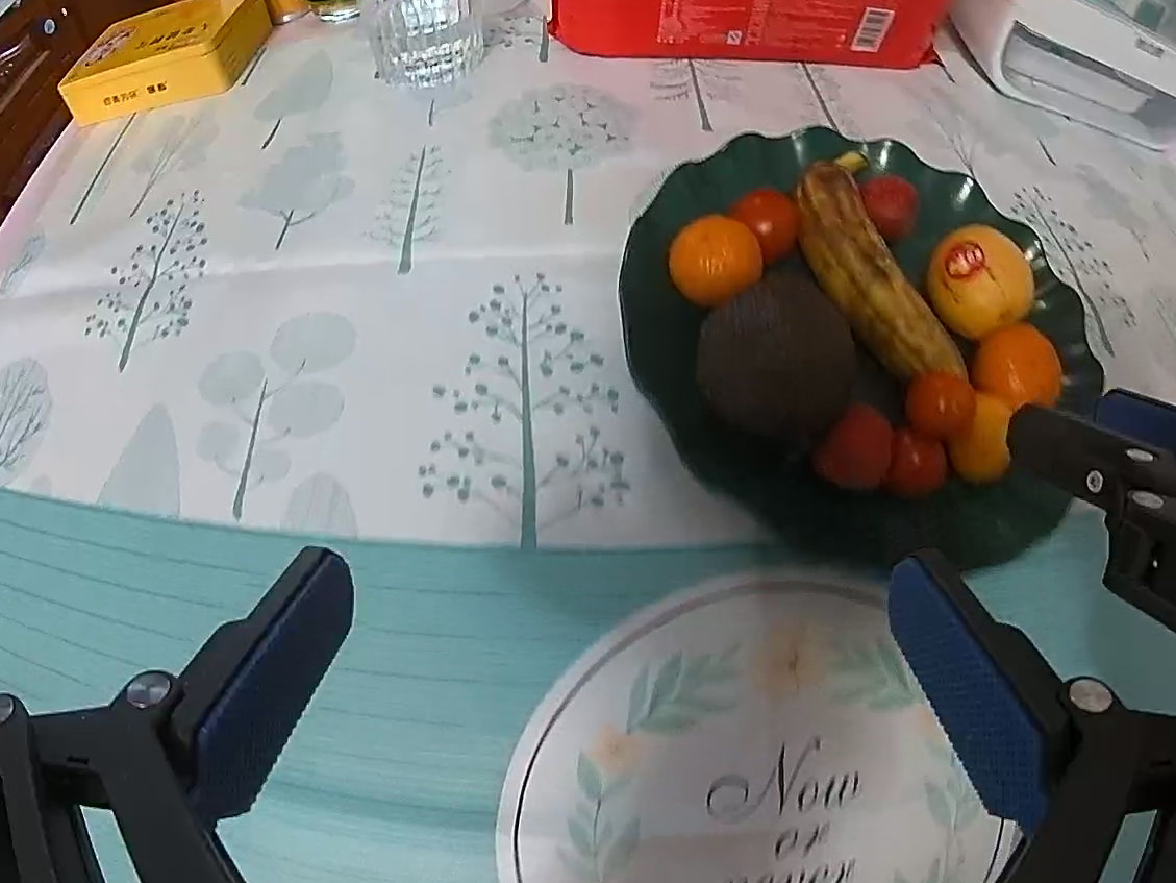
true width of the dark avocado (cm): 5.9
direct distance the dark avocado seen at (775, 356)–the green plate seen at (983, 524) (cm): 11.9
